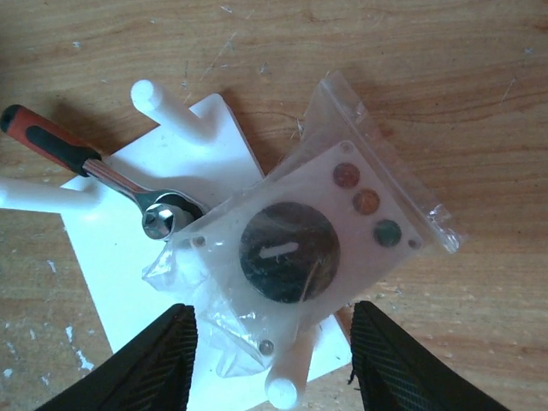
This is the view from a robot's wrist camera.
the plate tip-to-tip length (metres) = 0.092
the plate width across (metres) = 0.058
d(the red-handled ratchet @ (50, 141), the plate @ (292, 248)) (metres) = 0.160
